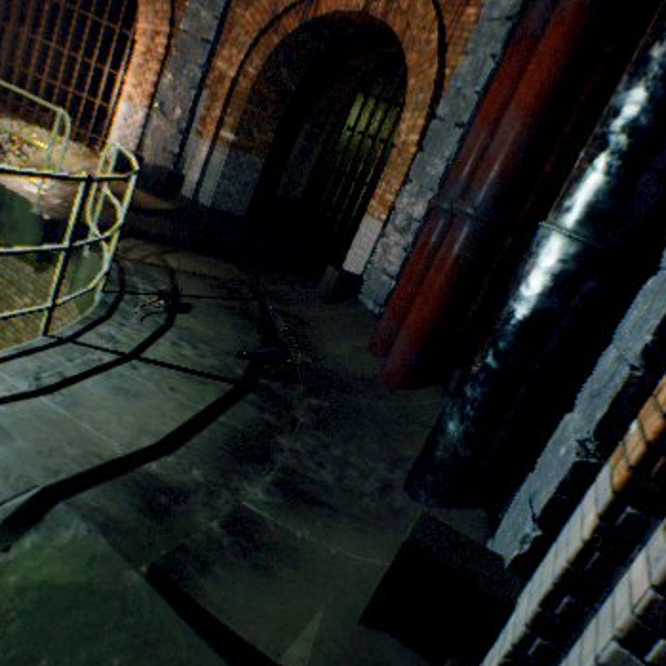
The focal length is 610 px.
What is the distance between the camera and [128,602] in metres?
2.51

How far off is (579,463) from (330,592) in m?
1.27

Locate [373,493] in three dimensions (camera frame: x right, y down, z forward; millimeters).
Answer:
(258, 1057, 3910)

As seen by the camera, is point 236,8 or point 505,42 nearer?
point 505,42

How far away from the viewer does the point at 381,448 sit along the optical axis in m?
4.65

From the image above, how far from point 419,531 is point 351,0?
893 centimetres

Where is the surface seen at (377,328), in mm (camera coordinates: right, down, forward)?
(479, -27, 6768)

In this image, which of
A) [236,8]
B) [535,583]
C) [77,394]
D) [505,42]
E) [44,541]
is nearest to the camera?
[535,583]

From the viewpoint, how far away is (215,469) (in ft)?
12.2

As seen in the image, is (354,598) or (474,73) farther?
(474,73)

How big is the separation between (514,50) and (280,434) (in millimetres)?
4256

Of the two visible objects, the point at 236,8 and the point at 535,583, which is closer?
the point at 535,583

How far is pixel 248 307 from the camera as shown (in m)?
7.41

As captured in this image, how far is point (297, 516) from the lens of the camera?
339cm

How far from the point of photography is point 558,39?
5143 millimetres

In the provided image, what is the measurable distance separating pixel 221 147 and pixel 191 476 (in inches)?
327

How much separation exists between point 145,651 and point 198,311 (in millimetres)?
4465

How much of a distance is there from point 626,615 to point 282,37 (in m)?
10.2

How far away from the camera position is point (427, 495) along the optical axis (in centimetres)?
380

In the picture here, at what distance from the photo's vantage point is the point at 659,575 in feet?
5.28

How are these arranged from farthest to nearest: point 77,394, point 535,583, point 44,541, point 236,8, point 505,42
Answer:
point 236,8 → point 505,42 → point 77,394 → point 44,541 → point 535,583

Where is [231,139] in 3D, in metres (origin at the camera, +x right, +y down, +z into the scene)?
(-1.78, -3.28, 10.62)

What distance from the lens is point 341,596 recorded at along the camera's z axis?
9.10ft
